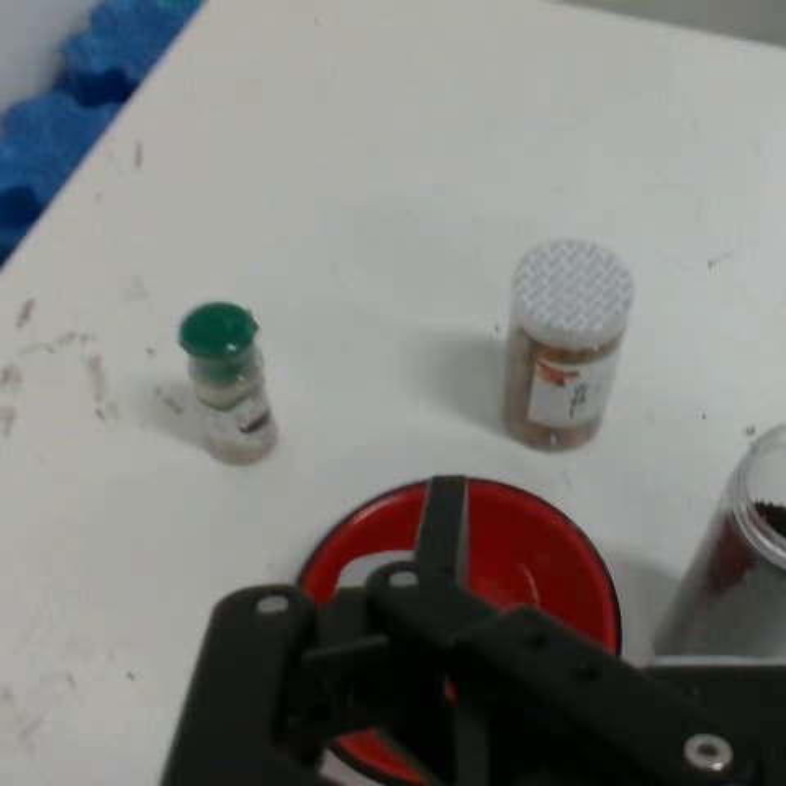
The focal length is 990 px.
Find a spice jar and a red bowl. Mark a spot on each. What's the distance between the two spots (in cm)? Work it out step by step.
Spice jar: pixel (573, 287), depth ≈ 51.2 cm
Red bowl: pixel (533, 557), depth ≈ 50.9 cm
Difference across the image ≈ 14.1 cm
Depth difference = 51.2 - 50.9 = 0.3 cm
Straight-line distance = √(difference across the image² + depth difference²) = √(14.1² + 0.3²) = 14.1 cm
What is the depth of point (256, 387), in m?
0.526
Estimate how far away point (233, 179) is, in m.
0.706
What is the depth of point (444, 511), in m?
0.165
